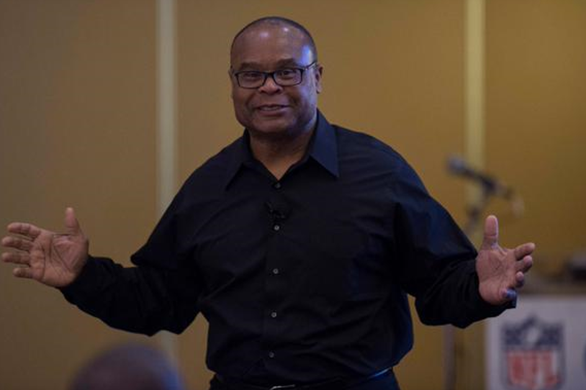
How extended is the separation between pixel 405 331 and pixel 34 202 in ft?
24.2

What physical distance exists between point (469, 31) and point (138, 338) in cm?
263

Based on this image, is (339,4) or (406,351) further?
(339,4)

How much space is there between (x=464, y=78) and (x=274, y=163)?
6819 mm

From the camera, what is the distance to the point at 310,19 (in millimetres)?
11984

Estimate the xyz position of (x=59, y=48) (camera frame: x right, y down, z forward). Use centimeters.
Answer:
(-137, -87, 1215)

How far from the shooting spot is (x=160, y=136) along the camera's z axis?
39.9 feet

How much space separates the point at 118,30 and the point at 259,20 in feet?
23.1

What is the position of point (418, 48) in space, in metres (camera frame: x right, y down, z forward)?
(0.73, -0.85, 11.97)

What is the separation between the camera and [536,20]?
1200 centimetres

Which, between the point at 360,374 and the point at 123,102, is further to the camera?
the point at 123,102

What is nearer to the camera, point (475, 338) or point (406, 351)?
point (406, 351)

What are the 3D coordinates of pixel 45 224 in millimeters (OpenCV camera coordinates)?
(-1463, 174, 12200)

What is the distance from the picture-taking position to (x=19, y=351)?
1229 cm

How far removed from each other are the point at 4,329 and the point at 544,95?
3474 millimetres

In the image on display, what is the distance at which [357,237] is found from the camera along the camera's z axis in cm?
495

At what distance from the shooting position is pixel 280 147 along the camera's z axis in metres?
5.24

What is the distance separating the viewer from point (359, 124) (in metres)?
12.0

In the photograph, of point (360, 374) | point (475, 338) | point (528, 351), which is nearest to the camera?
point (360, 374)

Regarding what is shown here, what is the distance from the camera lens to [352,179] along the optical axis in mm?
5121

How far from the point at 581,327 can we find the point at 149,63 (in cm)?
376

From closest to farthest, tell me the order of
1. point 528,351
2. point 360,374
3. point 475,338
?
point 360,374
point 528,351
point 475,338

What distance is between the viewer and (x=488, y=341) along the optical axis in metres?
9.36
